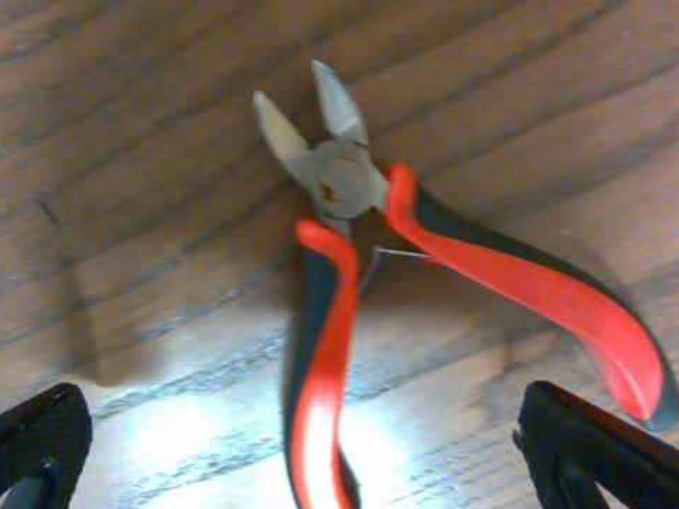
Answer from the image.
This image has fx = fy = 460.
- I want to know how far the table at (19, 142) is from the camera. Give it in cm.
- About 8.7 cm.
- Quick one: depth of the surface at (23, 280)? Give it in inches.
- About 3.7 in.
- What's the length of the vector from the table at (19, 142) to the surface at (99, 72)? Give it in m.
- About 0.022 m.
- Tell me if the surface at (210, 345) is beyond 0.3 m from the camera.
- Nope.
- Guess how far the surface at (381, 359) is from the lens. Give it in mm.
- About 105 mm.
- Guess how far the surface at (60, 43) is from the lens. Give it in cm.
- About 8.4 cm.
